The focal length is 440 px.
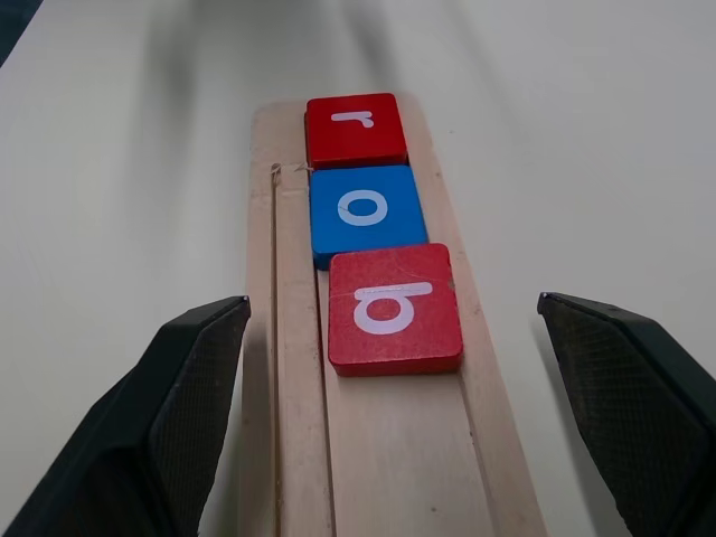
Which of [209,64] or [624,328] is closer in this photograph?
[624,328]

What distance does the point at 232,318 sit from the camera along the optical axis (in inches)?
3.53

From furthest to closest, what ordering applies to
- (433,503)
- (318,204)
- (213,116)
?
(213,116) > (318,204) > (433,503)

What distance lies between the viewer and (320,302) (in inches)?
4.68

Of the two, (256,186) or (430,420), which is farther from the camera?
(256,186)

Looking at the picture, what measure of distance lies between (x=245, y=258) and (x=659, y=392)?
0.105 meters

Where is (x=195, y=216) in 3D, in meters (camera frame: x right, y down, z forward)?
(-0.051, -0.017, 0.141)

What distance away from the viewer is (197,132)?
0.161 metres

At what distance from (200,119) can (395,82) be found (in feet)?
0.251

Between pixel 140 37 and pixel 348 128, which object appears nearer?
pixel 348 128

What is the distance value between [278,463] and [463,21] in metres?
0.194

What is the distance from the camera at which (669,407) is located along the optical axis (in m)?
0.063

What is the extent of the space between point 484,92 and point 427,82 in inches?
0.88

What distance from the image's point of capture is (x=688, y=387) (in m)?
0.062

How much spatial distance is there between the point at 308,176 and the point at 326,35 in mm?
88

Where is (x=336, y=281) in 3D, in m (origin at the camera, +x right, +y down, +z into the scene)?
(-0.005, 0.003, 0.116)

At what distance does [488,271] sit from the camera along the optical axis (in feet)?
0.422

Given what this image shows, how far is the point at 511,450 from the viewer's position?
0.100 m

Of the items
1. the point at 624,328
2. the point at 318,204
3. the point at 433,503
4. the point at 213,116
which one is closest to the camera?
the point at 624,328

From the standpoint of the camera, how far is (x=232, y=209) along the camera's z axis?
14.2 cm

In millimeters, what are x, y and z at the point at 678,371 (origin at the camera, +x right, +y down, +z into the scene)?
(48, 15, 64)

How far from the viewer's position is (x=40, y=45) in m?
0.194
